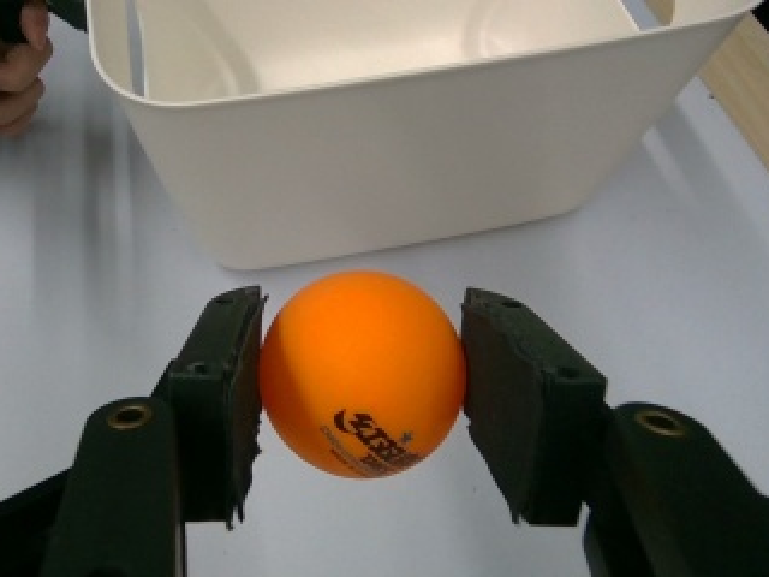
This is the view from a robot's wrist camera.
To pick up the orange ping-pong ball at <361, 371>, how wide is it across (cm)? 3.6 centimetres
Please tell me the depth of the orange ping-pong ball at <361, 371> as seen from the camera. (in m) 0.081 metres
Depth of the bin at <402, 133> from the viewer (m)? 0.208 metres
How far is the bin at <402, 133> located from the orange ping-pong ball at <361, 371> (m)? 0.150 metres
